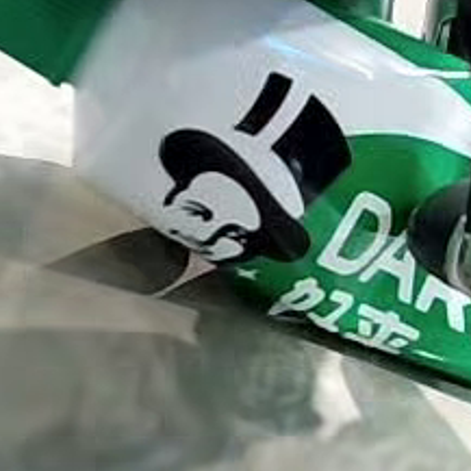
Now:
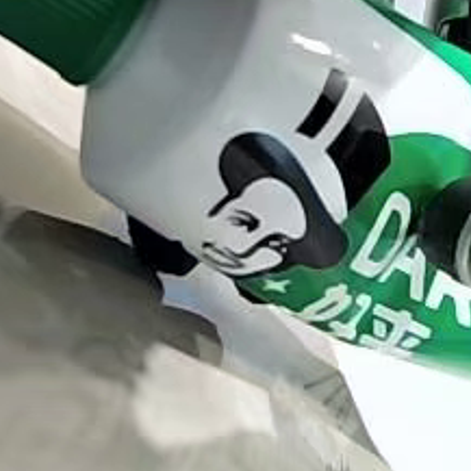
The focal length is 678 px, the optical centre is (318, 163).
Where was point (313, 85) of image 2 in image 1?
moved
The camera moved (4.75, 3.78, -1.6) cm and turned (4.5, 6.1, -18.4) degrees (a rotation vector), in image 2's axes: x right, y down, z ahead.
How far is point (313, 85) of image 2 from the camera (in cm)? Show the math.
Match in image 1: it moved, so can't triangulate
Depth ≈ 12.4 cm
